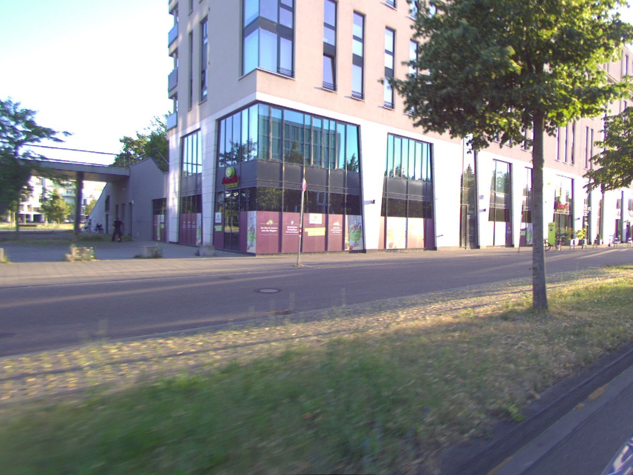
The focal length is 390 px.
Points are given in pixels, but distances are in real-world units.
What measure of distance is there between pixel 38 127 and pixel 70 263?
1758 cm

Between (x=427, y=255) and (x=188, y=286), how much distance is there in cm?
1373

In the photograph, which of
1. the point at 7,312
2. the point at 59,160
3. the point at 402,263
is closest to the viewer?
the point at 7,312

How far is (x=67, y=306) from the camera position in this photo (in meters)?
7.75

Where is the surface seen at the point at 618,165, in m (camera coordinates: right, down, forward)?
(9.70, -2.22, 12.16)

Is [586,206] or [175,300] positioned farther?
[586,206]

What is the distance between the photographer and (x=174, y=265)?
13925 mm

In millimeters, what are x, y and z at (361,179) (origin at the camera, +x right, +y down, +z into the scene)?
(2514, -3101, 21621)

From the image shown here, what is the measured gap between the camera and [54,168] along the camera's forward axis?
2994 centimetres

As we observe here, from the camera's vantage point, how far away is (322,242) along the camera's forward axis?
20202 millimetres

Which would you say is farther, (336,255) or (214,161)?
(214,161)

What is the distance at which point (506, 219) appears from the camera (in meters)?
31.6

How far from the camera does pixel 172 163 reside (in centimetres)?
2697

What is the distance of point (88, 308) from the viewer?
755 cm

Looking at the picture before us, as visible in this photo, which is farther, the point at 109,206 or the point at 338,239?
the point at 109,206

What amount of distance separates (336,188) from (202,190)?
306 inches

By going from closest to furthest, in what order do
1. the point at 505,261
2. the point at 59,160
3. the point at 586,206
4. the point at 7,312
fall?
the point at 7,312 < the point at 505,261 < the point at 59,160 < the point at 586,206

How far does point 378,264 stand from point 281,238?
522 centimetres

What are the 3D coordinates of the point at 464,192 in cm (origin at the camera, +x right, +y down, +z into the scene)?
(1070, -314, 2783)

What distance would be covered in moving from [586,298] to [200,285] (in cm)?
870

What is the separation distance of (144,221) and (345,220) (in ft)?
63.3

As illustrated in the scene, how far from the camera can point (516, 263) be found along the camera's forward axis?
18163 millimetres

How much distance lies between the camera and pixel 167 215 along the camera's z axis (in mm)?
27796
